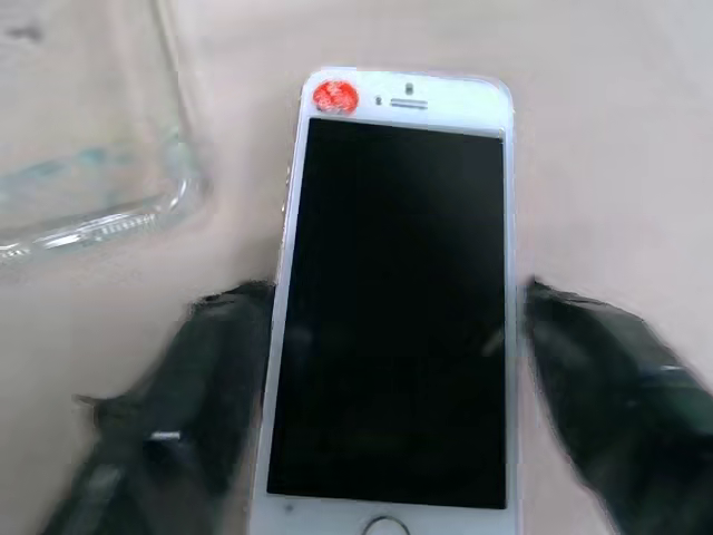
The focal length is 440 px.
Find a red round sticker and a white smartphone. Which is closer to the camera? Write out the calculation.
Red round sticker: pixel (335, 97), depth ~ 11.0 cm
White smartphone: pixel (390, 429), depth ~ 8.9 cm
Depths: 8.9 < 11.0
Answer: white smartphone
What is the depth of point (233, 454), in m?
0.07
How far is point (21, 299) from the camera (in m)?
0.10
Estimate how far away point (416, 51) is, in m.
0.13
